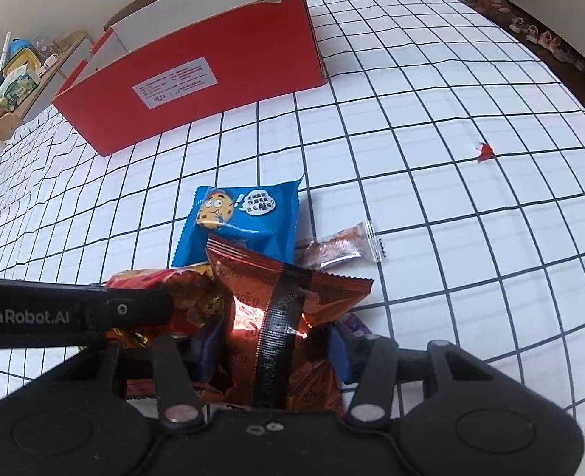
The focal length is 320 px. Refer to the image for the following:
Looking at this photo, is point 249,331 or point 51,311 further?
point 249,331

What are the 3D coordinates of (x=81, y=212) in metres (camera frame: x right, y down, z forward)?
(-0.230, -0.030, 0.289)

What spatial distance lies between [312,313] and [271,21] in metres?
0.23

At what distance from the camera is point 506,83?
0.769ft

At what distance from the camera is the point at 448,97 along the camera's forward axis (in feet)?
0.79

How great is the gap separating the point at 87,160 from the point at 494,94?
47.1 cm

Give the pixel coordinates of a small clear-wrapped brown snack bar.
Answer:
(337,244)

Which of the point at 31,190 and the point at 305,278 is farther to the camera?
the point at 31,190

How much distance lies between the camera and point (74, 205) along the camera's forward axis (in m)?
0.30

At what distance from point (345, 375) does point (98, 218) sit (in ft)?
0.95

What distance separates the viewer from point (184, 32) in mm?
210

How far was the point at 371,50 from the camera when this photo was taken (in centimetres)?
29.9

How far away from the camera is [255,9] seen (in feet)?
0.66

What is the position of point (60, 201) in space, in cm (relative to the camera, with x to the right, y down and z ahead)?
(-28.9, -4.9, 31.5)

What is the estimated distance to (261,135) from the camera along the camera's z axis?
266 millimetres

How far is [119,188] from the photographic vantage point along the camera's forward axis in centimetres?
28.7

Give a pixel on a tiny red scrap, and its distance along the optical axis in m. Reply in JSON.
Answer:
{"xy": [484, 151], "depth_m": 0.202}

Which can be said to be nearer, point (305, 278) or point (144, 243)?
point (305, 278)

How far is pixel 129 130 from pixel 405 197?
11.22 inches
